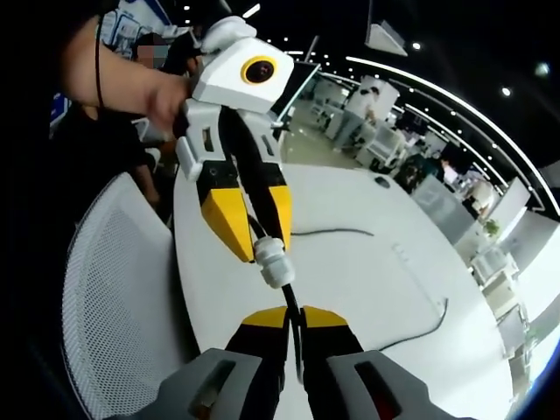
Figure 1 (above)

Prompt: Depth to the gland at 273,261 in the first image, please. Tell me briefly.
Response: The camera is 109mm from the gland at 273,261 in the first image.

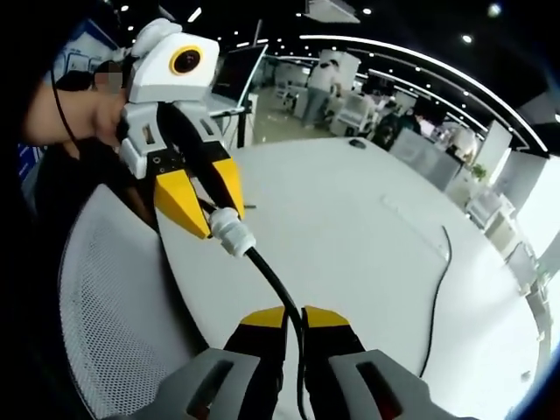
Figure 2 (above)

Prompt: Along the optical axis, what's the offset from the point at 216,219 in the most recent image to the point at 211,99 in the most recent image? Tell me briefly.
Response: About 491mm.

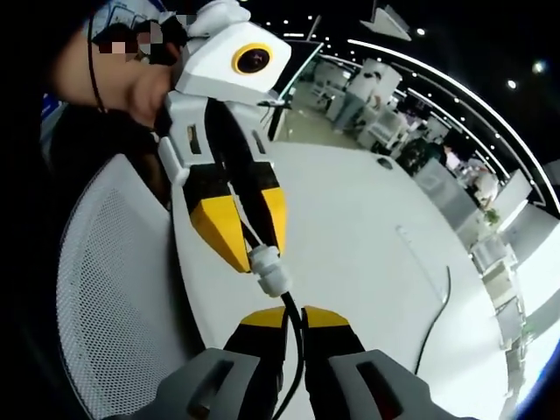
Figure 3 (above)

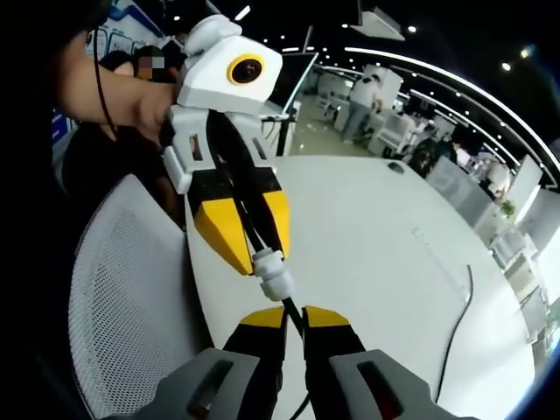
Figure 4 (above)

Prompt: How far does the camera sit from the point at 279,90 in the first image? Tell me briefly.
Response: Roughly 135mm.

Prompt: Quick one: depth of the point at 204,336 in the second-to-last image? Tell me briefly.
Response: Roughly 203mm.

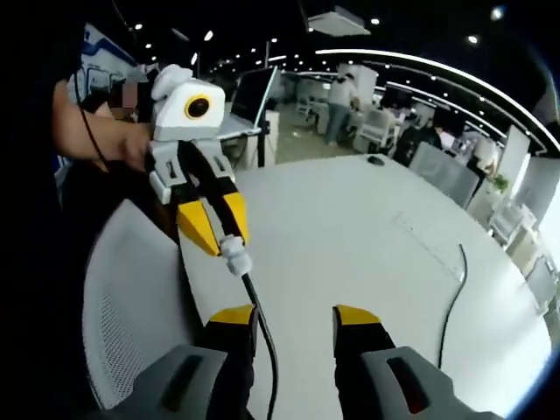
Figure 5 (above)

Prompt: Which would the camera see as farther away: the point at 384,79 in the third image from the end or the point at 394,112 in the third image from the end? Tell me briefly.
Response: Looks like the point at 384,79 in the third image from the end.

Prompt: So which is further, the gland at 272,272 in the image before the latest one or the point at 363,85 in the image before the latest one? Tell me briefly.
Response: It's the point at 363,85 in the image before the latest one.

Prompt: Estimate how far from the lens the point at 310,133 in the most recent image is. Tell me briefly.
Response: That's 4086mm.

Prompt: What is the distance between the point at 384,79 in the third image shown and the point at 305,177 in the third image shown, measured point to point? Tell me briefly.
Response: approx 4806mm

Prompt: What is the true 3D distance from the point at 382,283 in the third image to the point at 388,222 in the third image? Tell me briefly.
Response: That's roughly 233mm.

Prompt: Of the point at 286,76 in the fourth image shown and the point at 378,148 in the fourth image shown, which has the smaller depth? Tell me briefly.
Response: The nearer one is the point at 286,76 in the fourth image shown.

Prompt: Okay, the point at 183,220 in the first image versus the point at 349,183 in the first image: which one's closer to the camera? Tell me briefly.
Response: The point at 183,220 in the first image is nearer.

